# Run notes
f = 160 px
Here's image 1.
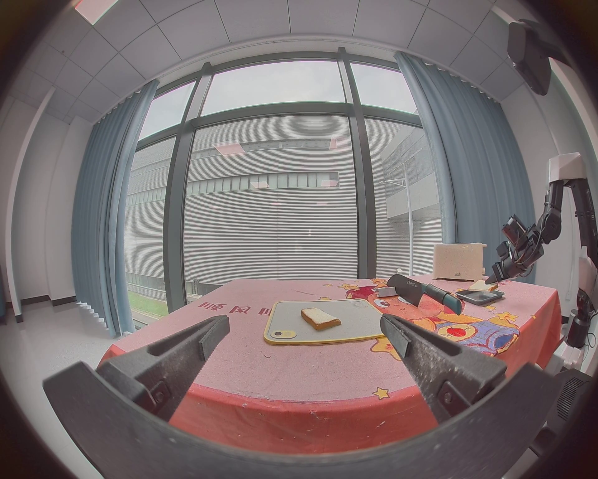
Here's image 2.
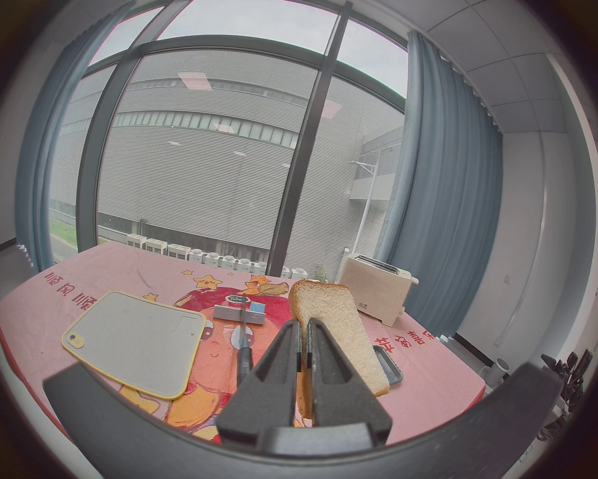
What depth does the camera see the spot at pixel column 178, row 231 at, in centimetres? Roughly 83.2cm
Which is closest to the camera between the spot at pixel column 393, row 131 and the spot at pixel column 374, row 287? The spot at pixel column 374, row 287
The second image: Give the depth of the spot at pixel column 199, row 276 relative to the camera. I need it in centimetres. Roughly 45.6cm
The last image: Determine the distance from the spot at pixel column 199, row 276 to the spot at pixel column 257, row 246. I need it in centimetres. Roughly 49.1cm
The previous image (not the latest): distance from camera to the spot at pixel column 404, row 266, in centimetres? Roughly 103.2cm
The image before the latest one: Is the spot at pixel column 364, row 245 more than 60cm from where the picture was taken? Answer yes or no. Yes
